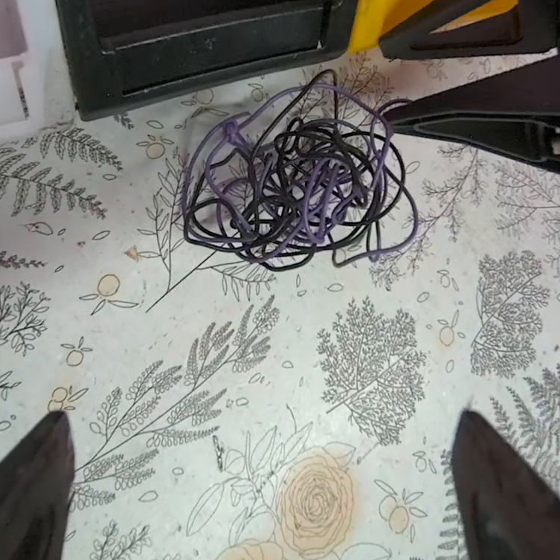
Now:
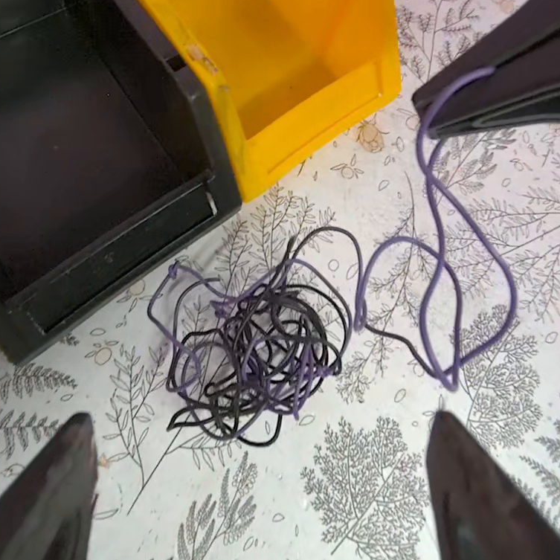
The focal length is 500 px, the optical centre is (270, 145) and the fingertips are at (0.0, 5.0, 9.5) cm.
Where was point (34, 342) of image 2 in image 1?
[108, 100]
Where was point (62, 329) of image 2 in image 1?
[135, 100]
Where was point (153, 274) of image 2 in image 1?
[231, 86]
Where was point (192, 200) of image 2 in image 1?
[304, 22]
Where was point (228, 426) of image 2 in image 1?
[259, 251]
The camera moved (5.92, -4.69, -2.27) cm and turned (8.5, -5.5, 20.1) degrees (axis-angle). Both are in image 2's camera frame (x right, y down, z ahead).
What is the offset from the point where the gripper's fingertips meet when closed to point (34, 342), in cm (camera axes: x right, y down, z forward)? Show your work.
Same point in image 1: (108, 100)
Lens distortion: small
With the camera's turn undone = (108, 100) rotated by (-8.5, 5.5, -20.1) degrees = (165, 222)
Parallax in x = 165 − 34 = 131 px
Pixels from centre = 165 − 270 = -105 px
Depth = (focal length × move right − pixels from centre × move ahead) / parallax = (500 × 5.92 − (-105) × (-2.27)) / 131 = (2960 − 238.35) / 131 = 2721.65 / 131 = 20.8 cm
Right of the camera ≈ -9.8 cm
Down from the camera ≈ 7.6 cm
From the fingertips = (right, down, depth) − fingertips = (-9.8, 7.6, 20.8) − (0.0, 5.0, 9.5) = (-9.8, 2.6, 11.3) cm
Is that point where the fingertips would close? no
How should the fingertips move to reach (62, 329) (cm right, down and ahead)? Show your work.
Same point in image 1: (135, 100)
Lens distortion: small
With the camera's turn undone = (135, 100) rotated by (-8.5, 5.5, -20.1) degrees = (190, 213)
Parallax in x = 190 − 62 = 128 px
Pixels from centre = 190 − 270 = -80 px
Depth = (focal length × move right − pixels from centre × move ahead) / parallax = (500 × 5.92 − (-80) × (-2.27)) / 128 = (2960 − 181.6) / 128 = 2778.4 / 128 = 21.7 cm
Right of the camera ≈ -9.0 cm
Down from the camera ≈ 7.4 cm
From the fingertips = (right, down, depth) − fingertips = (-9.0, 7.4, 21.7) − (0.0, 5.0, 9.5) = (-9.0, 2.4, 12.2) cm
Is that point where the fingertips would close? no
